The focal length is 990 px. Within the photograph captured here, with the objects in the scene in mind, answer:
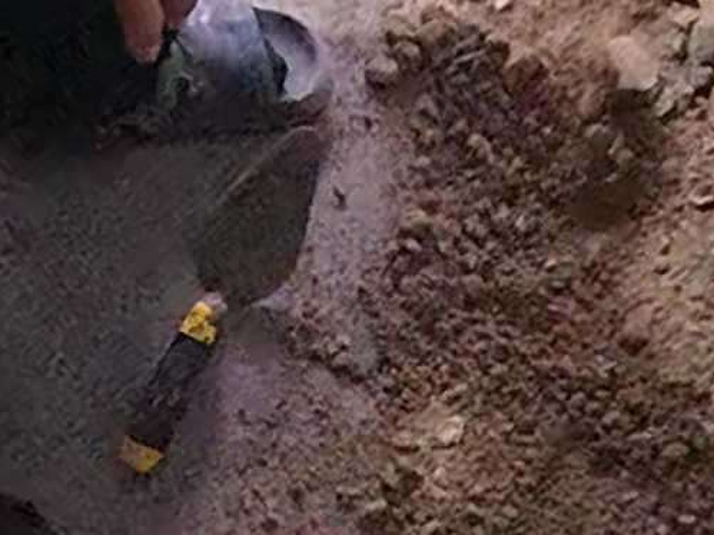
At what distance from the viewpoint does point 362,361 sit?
2.374 feet

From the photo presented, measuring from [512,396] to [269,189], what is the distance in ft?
0.796

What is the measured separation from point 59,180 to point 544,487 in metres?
0.417

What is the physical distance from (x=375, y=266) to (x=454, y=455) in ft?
0.504

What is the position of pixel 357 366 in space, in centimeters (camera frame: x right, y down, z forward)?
(0.0, 7.2, 72.2)

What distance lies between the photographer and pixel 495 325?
0.753 m

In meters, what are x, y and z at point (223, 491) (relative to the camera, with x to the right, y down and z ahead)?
(-0.090, 0.152, 0.674)

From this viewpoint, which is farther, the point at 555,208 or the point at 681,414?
the point at 555,208

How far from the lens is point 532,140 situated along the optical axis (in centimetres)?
82.2

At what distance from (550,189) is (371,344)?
0.677 feet

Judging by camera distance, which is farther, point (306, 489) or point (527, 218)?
point (527, 218)

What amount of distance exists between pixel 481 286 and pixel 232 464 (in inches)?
9.18

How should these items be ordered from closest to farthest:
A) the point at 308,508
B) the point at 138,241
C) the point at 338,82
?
1. the point at 308,508
2. the point at 138,241
3. the point at 338,82

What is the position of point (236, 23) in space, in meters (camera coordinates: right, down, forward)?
(-0.096, -0.194, 0.794)

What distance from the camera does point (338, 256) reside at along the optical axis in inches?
29.82

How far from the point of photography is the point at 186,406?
701mm

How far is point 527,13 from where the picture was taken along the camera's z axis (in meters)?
0.862

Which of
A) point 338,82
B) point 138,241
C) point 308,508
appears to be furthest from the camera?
point 338,82

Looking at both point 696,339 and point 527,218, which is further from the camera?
point 527,218

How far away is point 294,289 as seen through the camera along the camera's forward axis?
2.445 feet

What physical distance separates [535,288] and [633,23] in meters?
0.255

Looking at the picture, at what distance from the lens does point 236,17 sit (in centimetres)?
79.7

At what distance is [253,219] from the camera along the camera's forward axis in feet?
2.485
